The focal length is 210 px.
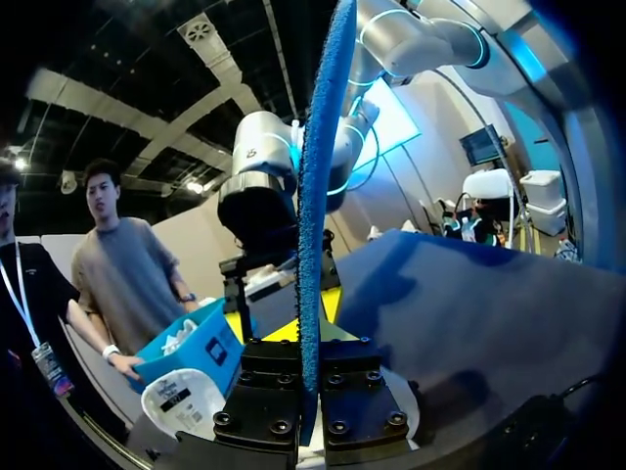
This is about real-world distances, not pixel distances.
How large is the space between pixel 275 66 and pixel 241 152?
4.936 meters

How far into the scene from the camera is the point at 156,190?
4.829m

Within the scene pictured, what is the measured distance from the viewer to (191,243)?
89.01 inches

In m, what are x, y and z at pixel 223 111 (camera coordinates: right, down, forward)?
(-2.111, -3.087, 3.954)

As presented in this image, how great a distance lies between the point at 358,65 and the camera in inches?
12.71

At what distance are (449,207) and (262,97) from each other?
4.905 meters

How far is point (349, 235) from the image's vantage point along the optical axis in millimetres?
2207

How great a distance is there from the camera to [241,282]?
0.720 ft

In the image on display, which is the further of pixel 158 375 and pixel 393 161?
pixel 393 161

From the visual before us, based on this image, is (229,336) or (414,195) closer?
(229,336)

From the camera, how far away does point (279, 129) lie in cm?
30.6

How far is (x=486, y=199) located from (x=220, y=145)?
19.839ft

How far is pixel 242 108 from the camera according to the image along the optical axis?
4199 millimetres

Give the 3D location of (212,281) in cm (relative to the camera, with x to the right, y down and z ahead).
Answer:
(-121.9, 51.5, 232.3)

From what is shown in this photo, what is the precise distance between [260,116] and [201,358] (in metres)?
0.477

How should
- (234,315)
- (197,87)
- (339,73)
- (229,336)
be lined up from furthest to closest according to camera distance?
(197,87) > (229,336) > (234,315) > (339,73)

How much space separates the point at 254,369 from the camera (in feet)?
0.231

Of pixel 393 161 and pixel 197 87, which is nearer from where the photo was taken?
pixel 393 161

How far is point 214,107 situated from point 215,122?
553mm

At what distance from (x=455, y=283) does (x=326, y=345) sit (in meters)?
0.344

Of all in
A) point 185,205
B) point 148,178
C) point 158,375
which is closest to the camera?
point 158,375

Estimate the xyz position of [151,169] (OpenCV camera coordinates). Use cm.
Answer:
(-415.7, -181.2, 395.6)

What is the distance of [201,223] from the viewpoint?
7.978ft
